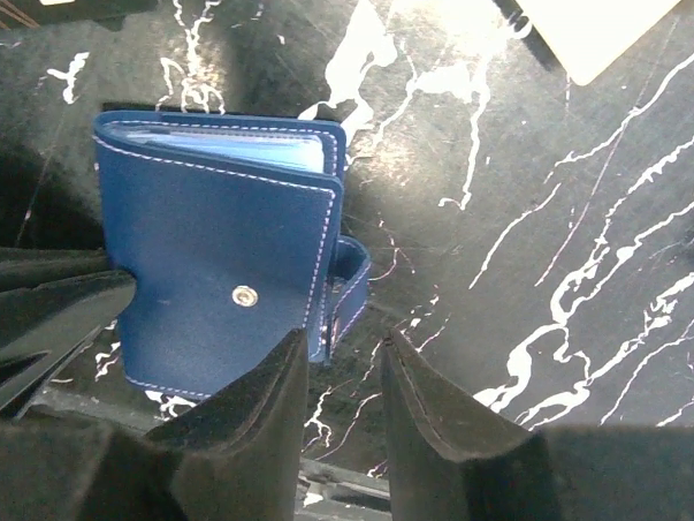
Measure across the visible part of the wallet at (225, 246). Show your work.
Actual size ≈ 7.8 cm
Edge pixels: (111, 260), (338, 233)
Size in the image = √((338 − 111)² + (260 − 233)²) = 229 px
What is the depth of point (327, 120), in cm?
16.1
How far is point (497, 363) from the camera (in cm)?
24.2
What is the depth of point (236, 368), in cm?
19.4
